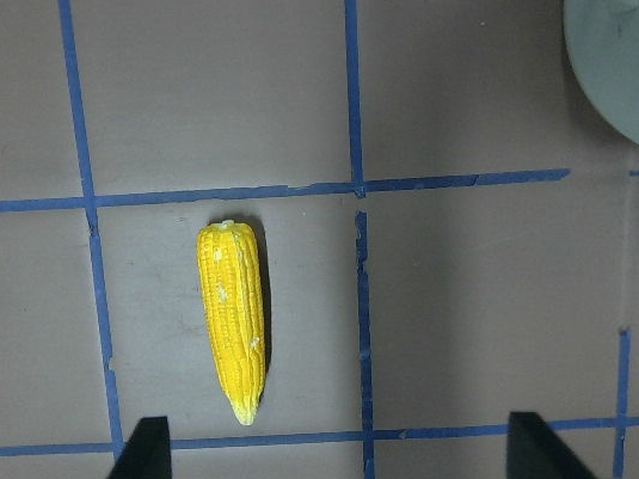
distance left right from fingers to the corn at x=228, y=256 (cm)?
left by 6.4 cm
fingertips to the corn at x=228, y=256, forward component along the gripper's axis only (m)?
about 0.292 m
